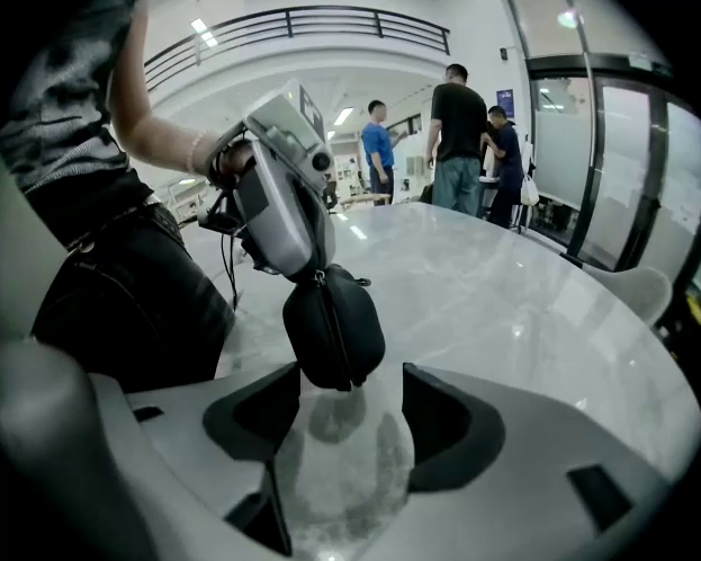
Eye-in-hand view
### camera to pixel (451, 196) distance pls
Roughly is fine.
It's 118cm away.

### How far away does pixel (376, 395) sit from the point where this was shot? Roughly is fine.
About 13cm from the camera.

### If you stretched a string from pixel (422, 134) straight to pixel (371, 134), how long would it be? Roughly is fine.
That's roughly 203cm.

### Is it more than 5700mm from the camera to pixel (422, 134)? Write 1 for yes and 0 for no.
0

